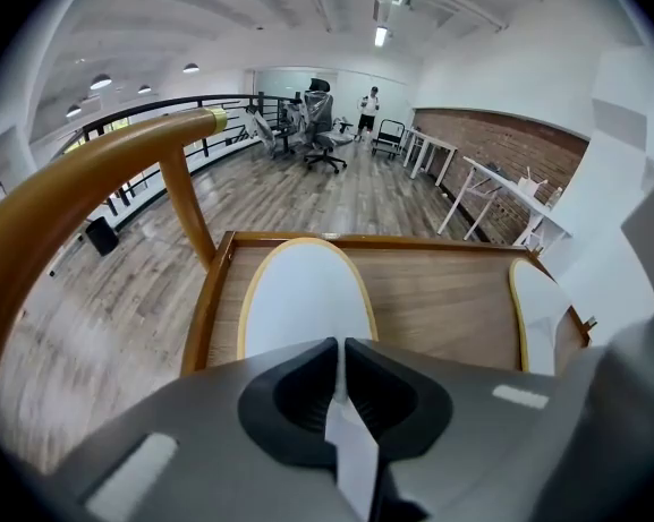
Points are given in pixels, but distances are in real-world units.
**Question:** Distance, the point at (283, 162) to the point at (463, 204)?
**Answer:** 2.70 meters

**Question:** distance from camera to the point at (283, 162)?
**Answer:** 2.31 meters

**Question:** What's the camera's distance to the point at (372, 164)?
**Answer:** 2.82 meters

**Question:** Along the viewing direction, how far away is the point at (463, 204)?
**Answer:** 1.96 meters

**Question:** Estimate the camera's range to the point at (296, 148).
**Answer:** 2.38 meters

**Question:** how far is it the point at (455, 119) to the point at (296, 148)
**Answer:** 2.88 meters

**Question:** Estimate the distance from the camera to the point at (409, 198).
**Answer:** 2.00 meters

